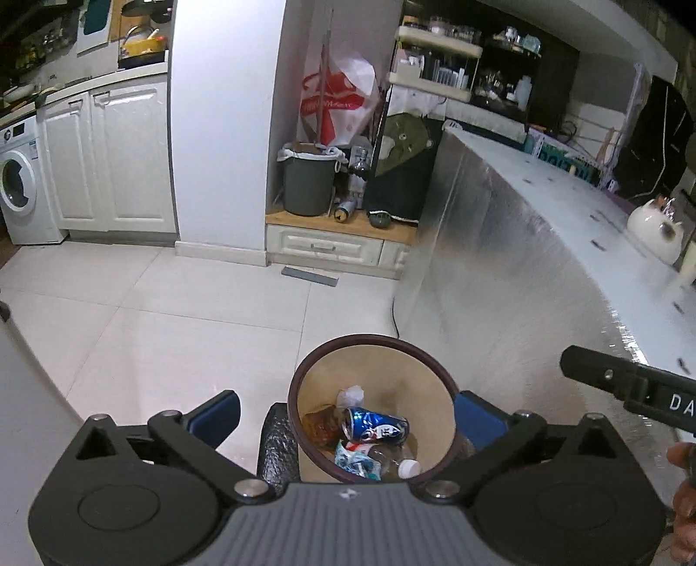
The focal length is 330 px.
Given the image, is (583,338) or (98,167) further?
(98,167)

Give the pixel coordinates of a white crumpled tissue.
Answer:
(351, 395)

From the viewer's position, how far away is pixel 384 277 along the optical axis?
1.484m

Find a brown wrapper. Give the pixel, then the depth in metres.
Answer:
(320, 429), 0.510 metres

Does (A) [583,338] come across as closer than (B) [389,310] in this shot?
Yes

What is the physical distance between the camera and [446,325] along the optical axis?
2.432 ft

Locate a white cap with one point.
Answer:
(403, 466)

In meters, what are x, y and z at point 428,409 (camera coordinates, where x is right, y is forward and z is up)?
(0.132, 0.508, -0.150)

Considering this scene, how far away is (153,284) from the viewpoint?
4.042 ft

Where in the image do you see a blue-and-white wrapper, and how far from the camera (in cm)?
[353, 457], 43.4 cm

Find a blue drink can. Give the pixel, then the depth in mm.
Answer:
(376, 429), 488 mm

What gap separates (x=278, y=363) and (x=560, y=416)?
0.890 metres

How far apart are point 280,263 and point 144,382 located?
796mm

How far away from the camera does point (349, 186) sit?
4.451 feet

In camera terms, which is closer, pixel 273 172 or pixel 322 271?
pixel 273 172

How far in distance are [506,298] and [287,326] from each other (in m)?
0.854

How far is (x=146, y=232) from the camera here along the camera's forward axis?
1354 millimetres

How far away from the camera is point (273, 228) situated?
51.71 inches

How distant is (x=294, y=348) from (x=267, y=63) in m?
1.020

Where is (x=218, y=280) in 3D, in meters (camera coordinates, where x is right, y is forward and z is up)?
(-0.558, 1.311, 0.162)

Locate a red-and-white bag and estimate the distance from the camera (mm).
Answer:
(335, 100), 1150 mm

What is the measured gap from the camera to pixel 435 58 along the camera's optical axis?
0.891m

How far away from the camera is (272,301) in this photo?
1273mm
